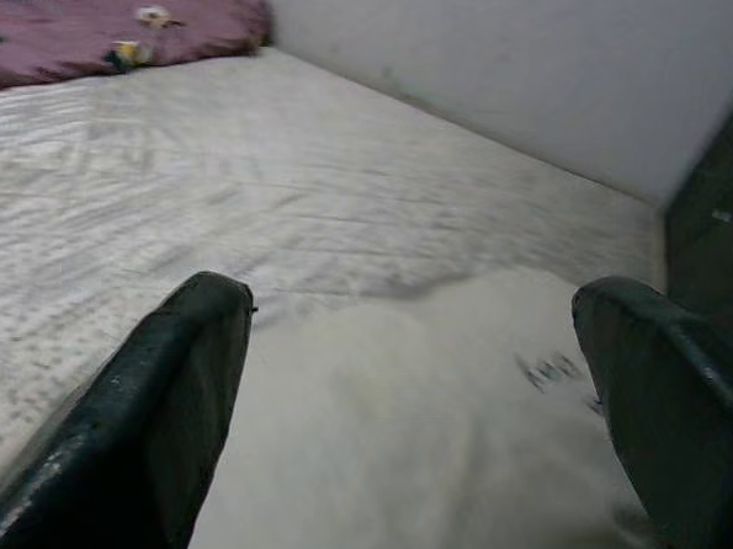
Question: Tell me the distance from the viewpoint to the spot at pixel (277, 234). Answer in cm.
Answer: About 76.6 cm.

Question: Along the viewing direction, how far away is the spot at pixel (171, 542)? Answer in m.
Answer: About 0.070 m.

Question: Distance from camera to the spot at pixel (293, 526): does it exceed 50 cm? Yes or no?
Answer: No.

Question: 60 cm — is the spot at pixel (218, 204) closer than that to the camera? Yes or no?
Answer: No.

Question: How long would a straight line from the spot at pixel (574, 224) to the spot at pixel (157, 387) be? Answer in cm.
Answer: About 109.2 cm.

